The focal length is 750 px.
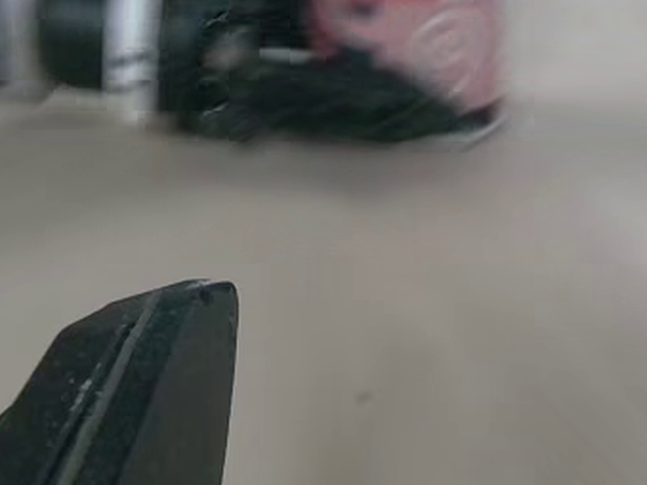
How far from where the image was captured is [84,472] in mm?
61

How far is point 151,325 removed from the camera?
77 millimetres

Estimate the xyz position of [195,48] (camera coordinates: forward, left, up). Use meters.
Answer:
(0.248, 0.041, 0.063)

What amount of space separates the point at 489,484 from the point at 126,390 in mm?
110

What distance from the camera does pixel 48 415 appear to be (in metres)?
0.065

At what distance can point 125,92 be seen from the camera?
0.255 meters

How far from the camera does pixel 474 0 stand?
245 mm

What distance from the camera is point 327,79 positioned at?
25.7 centimetres

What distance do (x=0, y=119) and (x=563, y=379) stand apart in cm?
24.0

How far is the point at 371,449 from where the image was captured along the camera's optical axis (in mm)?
165

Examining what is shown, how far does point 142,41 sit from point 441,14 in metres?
0.097

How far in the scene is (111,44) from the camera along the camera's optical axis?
0.250m

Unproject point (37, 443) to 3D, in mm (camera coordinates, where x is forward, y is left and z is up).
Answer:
(63, 23, -16)

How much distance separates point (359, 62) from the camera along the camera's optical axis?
0.257 meters

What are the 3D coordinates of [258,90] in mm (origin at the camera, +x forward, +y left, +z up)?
(251, 21, 50)
